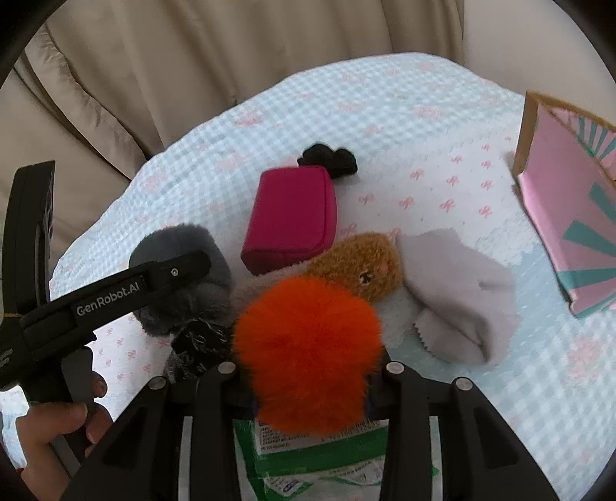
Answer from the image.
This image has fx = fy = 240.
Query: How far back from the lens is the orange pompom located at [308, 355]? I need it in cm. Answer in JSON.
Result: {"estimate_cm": 8.3}
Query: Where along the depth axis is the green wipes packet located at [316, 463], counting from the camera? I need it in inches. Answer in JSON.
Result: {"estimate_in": 3.2}
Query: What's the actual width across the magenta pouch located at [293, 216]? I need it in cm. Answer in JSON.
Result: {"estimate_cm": 7.1}
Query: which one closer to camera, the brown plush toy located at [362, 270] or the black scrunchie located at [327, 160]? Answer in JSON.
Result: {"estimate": "brown plush toy"}
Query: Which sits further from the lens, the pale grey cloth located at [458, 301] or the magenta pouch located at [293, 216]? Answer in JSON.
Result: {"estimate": "magenta pouch"}
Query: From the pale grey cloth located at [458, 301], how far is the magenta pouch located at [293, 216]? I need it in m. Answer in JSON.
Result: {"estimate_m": 0.135}
